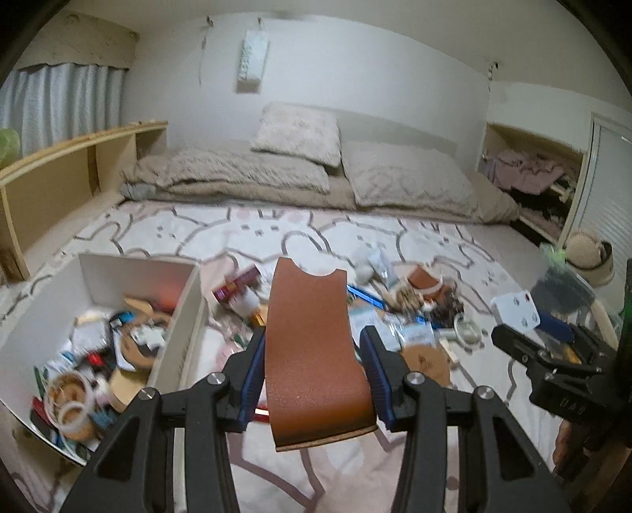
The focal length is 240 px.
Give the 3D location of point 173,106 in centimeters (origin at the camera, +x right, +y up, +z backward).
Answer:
(-75.1, 88.3, -91.3)

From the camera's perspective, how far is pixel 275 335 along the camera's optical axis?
4.33 inches

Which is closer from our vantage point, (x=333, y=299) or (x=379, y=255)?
(x=333, y=299)

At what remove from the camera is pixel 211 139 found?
1.076 metres

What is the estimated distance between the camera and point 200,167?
0.766 metres

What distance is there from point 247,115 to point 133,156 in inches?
23.80

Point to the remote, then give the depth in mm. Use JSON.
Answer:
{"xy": [516, 310], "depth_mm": 155}

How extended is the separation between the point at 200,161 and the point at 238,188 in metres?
0.192

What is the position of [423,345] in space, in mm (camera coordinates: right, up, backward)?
(182, -123, -361)

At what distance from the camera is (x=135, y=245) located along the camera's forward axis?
0.533m

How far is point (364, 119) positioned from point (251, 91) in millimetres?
617

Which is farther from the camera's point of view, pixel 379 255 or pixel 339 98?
pixel 339 98

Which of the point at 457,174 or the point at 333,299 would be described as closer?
the point at 333,299

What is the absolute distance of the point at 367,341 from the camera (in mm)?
105

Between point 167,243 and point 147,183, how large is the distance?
39.8 cm

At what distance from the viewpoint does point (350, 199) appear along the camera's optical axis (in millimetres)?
916

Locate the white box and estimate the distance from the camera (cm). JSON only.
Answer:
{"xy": [180, 308], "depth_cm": 25.2}

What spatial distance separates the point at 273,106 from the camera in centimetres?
96.9

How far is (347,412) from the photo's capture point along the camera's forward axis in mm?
85
